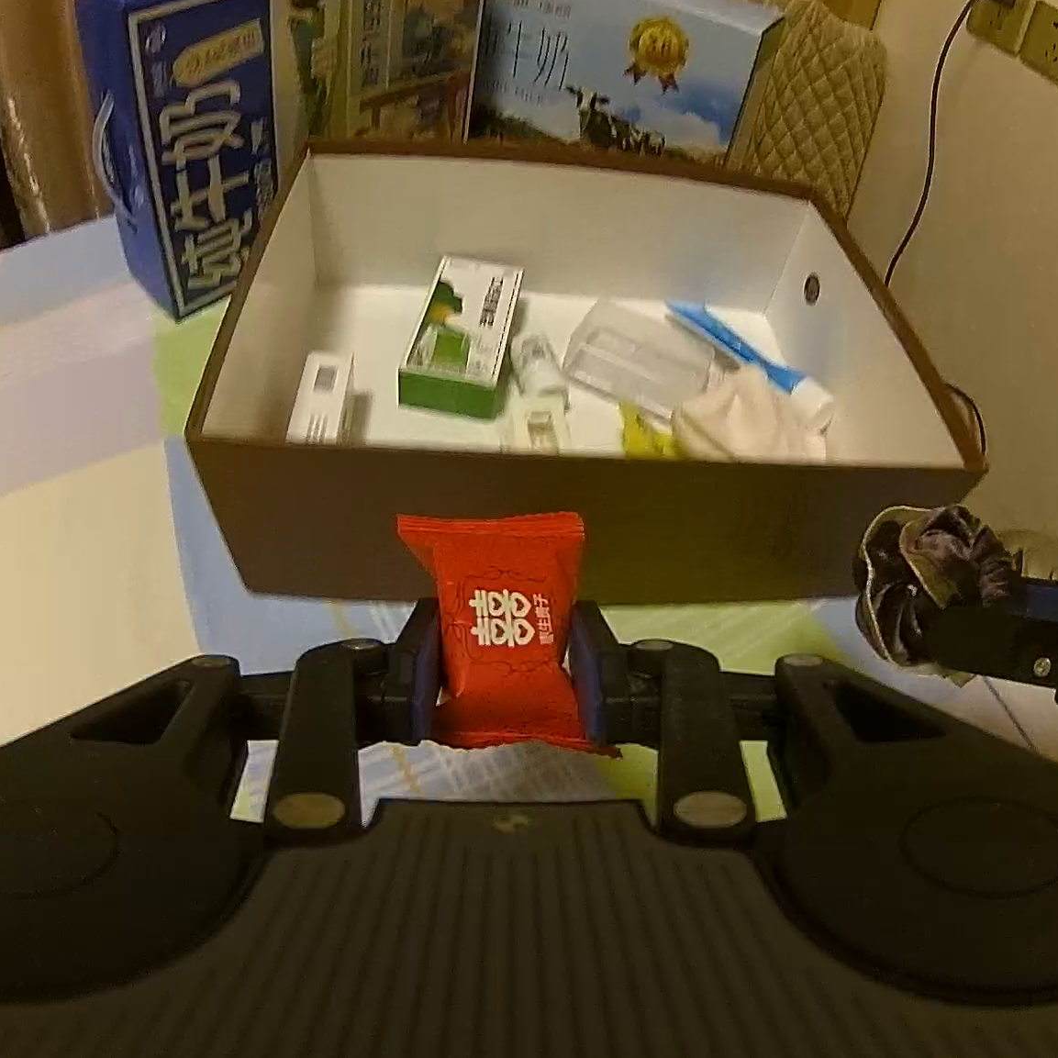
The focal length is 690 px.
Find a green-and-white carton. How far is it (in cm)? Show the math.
Position in the image: (464, 338)
Edges: (416, 331), (507, 343)
Size in the image = √((507 - 416)² + (343 - 331)²) = 92 px
Real size ≈ 5.5 cm
Distance = focal length × real size / size in the image = 690 × 5.5 / 92 = 41.2 cm
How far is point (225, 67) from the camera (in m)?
0.329
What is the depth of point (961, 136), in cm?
67.3
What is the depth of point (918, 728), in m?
0.071
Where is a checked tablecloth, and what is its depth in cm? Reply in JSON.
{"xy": [5, 452], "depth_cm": 34.1}
